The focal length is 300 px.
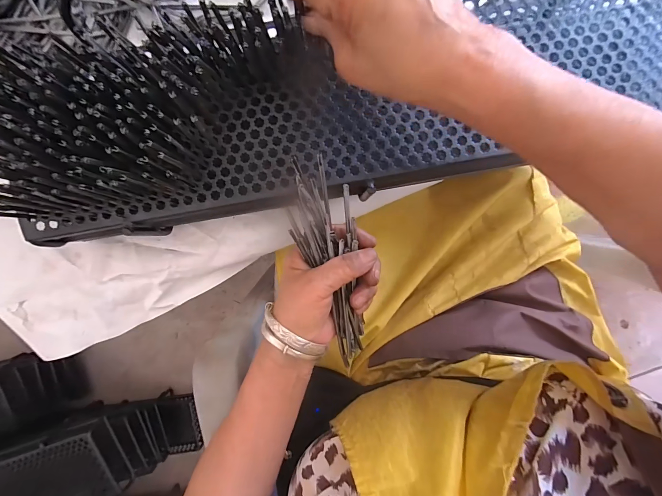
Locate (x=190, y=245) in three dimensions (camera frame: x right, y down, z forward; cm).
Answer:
(-15.9, -0.3, 34.4)

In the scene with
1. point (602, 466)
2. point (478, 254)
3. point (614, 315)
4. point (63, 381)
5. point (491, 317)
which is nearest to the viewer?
point (602, 466)

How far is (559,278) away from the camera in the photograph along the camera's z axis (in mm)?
368

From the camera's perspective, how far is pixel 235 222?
0.345 metres

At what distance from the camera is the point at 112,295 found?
1.148 ft

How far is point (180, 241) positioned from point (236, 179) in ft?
0.441

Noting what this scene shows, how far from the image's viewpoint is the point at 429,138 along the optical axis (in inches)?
9.94

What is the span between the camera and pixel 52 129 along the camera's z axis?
21.1 centimetres

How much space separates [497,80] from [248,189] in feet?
0.625

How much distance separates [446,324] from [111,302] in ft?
1.247

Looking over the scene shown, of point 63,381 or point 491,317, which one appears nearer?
point 491,317

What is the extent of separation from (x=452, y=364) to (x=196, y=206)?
278mm

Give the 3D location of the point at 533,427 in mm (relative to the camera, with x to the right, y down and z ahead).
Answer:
(136, 121, 205)

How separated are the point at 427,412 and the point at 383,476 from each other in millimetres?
58

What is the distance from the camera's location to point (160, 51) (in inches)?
8.04

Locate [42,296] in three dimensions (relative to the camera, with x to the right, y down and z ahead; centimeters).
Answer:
(-32.3, 5.4, 34.1)

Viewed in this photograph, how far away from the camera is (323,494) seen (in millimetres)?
232

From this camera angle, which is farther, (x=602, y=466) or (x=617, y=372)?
(x=617, y=372)

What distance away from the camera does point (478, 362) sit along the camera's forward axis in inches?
11.32

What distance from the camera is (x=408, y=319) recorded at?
0.336m

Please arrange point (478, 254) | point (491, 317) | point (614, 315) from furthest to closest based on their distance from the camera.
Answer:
point (614, 315) > point (478, 254) > point (491, 317)

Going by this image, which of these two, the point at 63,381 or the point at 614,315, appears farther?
the point at 63,381

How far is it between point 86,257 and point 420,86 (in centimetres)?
37.6
